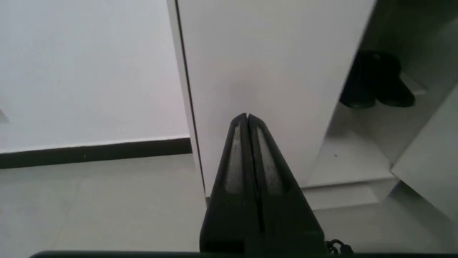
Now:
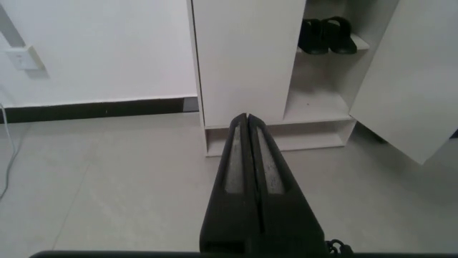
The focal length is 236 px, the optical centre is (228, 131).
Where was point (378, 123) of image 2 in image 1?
[440, 196]
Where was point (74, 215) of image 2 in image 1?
out of view
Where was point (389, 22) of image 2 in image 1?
out of view
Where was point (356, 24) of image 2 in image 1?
[407, 57]
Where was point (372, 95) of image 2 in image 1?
[433, 160]
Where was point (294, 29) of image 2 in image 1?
[335, 82]
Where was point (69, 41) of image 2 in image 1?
[29, 80]
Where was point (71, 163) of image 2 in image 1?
[36, 231]
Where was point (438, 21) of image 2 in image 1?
out of view
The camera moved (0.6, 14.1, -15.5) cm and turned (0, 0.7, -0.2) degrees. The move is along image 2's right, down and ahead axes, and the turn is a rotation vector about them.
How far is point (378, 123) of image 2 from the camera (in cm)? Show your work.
Same point in image 1: (440, 196)
Lens distortion: small
With the camera's turn undone = (440, 196) rotated by (0, -0.7, 0.2) degrees = (435, 196)
Disparity in y = 196 - 123 = 73 px
Pixels from centre = 196 - 131 = 65 px
Depth = (focal length × move down - pixels from centre × move ahead) / disparity = (236 × 14.1 - 65 × (-15.5)) / 73 = (3327.6 - (-1007.5)) / 73 = 4335.1 / 73 = 59.4 cm
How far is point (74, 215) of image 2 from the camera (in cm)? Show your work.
Same point in image 1: out of view, so can't triangulate
Depth by eye ≈ 59.0 cm
